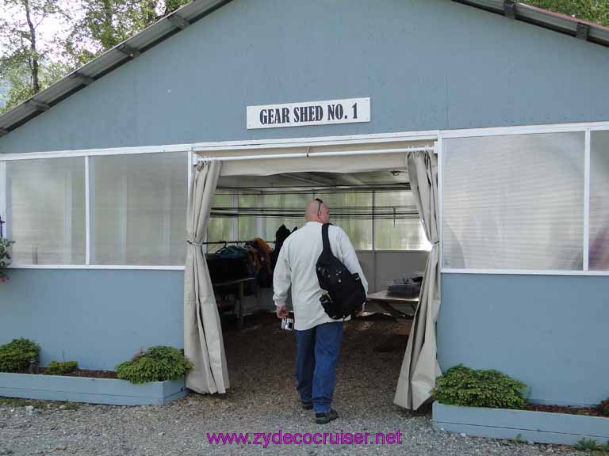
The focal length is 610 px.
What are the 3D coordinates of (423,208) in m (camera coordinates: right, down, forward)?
(1.11, -0.18, 5.65)

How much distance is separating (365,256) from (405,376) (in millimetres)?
6869

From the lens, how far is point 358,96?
5902mm

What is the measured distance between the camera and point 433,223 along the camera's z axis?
5582 mm

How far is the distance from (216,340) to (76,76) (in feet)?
10.7

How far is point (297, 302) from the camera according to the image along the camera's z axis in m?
5.48

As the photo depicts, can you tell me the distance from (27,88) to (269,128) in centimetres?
1672

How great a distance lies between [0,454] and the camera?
16.2 ft

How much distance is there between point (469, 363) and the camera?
18.2 ft

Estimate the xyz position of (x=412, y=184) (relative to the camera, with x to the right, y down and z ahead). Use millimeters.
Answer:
(1037, -422, 5797)

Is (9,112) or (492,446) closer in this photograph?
(492,446)

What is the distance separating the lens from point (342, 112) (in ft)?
19.5

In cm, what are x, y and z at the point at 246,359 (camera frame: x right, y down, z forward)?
(-79, 178, 817)

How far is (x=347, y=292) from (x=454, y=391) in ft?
4.09

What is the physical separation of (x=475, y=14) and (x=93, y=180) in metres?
4.44

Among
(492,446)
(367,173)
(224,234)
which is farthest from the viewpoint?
(224,234)

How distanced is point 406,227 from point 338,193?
1548 mm

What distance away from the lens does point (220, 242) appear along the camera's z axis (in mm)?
11070

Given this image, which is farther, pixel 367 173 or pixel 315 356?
pixel 367 173

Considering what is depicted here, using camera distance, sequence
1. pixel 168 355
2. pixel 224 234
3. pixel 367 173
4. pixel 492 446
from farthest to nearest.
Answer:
pixel 224 234 → pixel 367 173 → pixel 168 355 → pixel 492 446

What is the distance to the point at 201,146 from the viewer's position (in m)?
6.39

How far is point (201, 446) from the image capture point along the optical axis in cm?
502
